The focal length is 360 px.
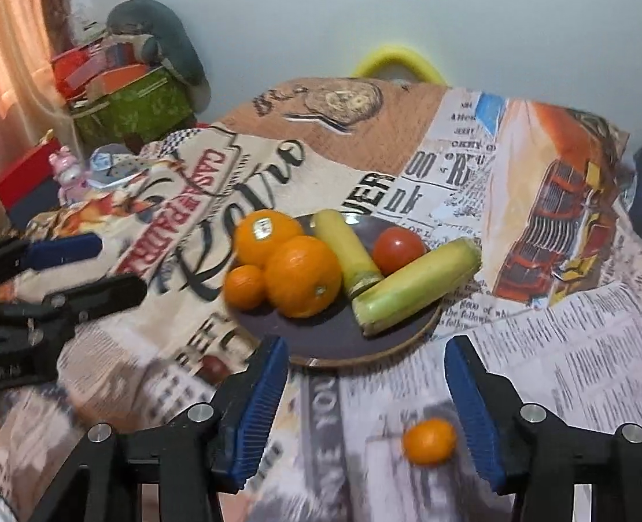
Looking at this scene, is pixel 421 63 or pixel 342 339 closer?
pixel 342 339

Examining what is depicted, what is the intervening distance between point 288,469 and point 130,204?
376 mm

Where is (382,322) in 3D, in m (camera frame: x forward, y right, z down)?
(0.259, 0.045, 0.045)

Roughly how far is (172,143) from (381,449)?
96.0cm

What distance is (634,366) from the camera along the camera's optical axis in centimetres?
19.9

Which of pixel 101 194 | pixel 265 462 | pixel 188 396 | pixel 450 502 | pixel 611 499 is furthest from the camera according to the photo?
pixel 101 194

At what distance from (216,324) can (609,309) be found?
0.36m

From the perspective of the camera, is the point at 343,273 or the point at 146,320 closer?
the point at 343,273

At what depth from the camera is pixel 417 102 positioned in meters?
0.53

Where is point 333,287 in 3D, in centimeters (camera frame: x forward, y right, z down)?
(27.8, 0.9, 2.1)

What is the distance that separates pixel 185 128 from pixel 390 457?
5.747 ft

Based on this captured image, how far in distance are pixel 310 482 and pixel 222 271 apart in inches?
8.60

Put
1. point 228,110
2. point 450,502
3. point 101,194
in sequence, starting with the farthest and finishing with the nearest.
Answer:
1. point 228,110
2. point 101,194
3. point 450,502

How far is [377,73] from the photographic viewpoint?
1.18 meters

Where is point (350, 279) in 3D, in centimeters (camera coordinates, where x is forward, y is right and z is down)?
(29.0, 2.4, 1.5)

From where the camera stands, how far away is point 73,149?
53.13 inches

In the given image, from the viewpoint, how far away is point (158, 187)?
0.45 m

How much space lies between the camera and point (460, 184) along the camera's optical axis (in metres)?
0.42

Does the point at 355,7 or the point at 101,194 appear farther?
the point at 355,7

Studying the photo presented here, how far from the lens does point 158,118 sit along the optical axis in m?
1.39

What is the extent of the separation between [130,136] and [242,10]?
0.69 metres

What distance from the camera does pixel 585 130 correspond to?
0.40 metres

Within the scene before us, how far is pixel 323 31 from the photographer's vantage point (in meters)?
1.15
